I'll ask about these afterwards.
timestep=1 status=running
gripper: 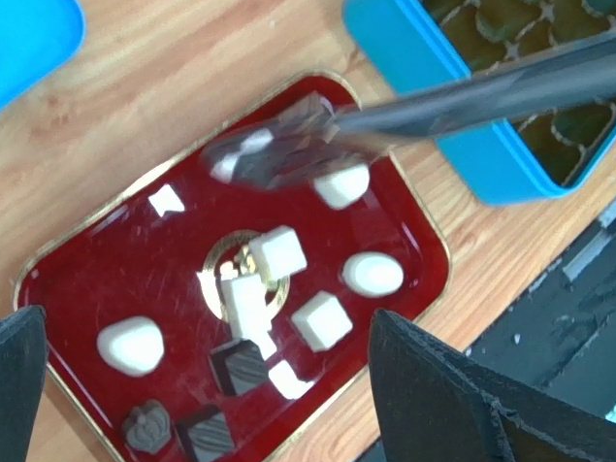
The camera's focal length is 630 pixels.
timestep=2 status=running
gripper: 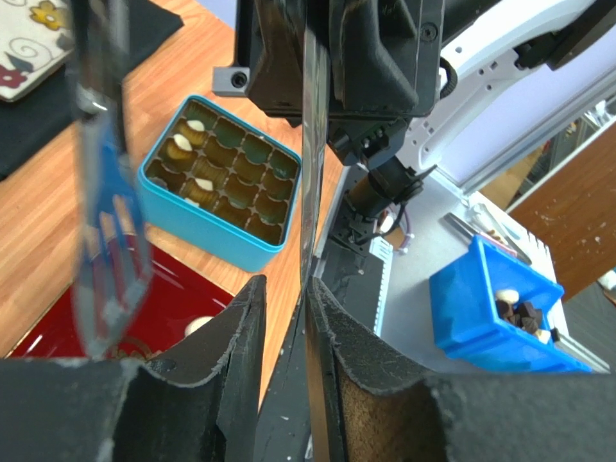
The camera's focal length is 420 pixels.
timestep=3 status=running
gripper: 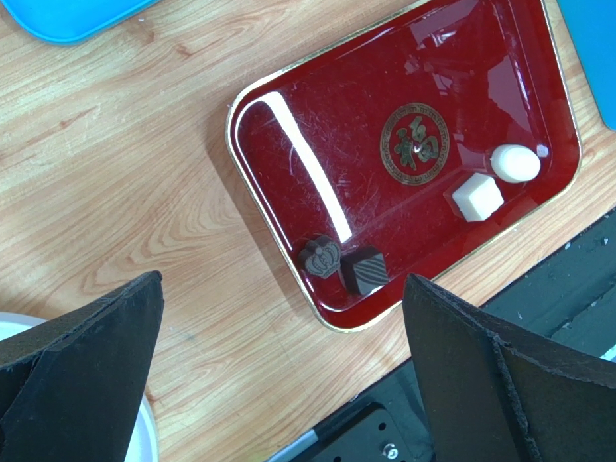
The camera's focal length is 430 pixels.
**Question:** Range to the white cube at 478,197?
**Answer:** I'd say 30.4 cm.

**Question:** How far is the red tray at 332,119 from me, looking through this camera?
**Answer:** It's about 27.4 cm away.

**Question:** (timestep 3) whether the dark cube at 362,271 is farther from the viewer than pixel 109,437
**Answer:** Yes

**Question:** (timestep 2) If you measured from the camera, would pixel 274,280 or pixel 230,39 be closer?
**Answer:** It looks like pixel 274,280 is nearer.

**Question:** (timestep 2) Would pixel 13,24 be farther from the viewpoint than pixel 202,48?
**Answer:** No

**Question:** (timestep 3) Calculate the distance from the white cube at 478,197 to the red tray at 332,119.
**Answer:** Estimated: 11.6 cm.

